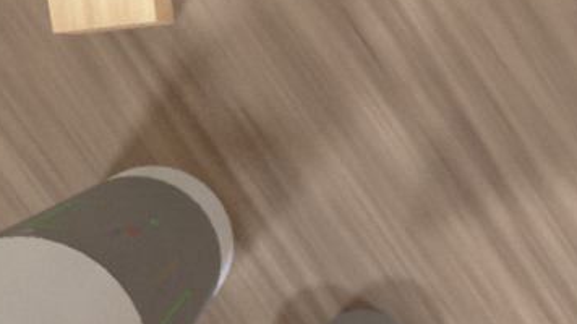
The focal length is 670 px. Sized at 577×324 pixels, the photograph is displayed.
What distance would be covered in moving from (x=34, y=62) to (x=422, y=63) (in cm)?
11.0

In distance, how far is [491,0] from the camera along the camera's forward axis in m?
0.177

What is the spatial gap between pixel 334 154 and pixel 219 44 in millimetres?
45

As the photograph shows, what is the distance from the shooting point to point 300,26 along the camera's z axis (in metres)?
0.186

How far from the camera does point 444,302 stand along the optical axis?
7.63 inches

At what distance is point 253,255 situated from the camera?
0.199m

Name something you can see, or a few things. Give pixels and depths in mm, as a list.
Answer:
- bottle (54, 303): 112 mm

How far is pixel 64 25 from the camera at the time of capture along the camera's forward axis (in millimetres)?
179

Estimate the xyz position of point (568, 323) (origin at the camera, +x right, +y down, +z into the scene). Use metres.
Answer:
(0.081, 0.047, 0.190)

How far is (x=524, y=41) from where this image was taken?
17.8cm

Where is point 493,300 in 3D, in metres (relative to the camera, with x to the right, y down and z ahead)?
(0.060, 0.040, 0.192)

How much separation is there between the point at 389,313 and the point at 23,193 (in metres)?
0.112

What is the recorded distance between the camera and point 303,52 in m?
0.187

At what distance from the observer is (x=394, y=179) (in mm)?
190
